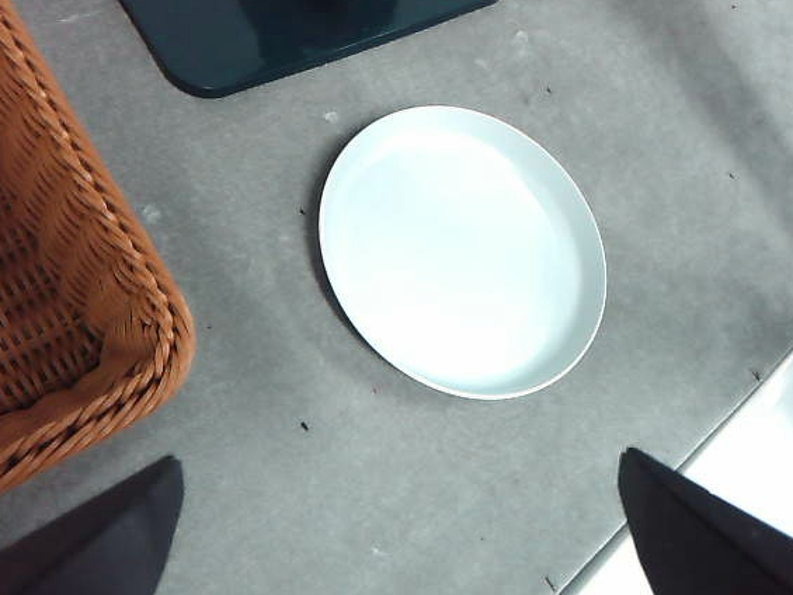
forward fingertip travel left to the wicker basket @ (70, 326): 6.8 inches
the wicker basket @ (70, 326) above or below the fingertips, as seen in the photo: above
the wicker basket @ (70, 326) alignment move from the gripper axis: 6.2 inches to the left, 1.5 inches down
